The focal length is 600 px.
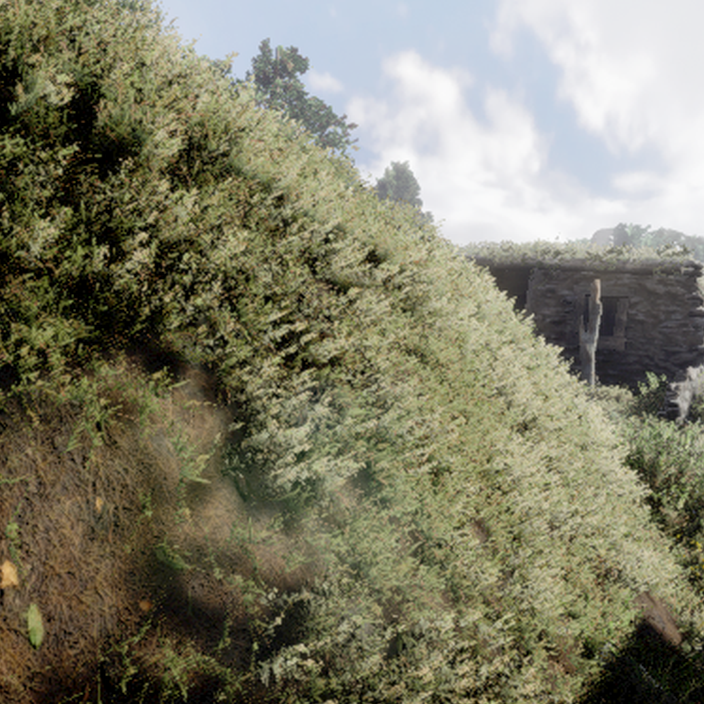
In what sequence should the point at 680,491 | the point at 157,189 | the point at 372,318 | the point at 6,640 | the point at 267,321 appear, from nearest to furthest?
the point at 6,640, the point at 157,189, the point at 267,321, the point at 372,318, the point at 680,491

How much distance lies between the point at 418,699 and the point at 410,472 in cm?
78

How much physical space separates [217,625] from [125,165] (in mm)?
1299

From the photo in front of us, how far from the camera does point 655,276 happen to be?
1216cm

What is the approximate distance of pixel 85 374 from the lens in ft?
5.60

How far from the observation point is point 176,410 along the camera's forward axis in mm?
1827

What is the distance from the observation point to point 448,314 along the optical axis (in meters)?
3.58

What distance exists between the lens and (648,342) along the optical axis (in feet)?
39.5

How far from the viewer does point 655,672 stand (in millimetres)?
2689

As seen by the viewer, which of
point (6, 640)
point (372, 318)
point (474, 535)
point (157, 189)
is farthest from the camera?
point (372, 318)

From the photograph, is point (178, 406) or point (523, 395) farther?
point (523, 395)

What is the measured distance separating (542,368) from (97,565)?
12.3 ft

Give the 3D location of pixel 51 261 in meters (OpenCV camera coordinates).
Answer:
(-0.81, -0.25, 1.75)

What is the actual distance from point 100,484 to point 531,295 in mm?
13237

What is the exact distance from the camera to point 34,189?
1779 millimetres

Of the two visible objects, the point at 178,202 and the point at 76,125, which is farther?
the point at 178,202

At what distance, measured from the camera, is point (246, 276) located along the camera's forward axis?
2114 mm

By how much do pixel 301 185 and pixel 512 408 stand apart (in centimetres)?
195

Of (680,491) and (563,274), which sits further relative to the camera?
(563,274)

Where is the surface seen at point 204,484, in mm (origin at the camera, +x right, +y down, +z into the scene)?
(-415, 380, 1783)

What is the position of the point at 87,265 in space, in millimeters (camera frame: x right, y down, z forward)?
(-726, -241, 1766)

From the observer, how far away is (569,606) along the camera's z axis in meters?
2.84

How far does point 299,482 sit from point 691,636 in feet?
9.60
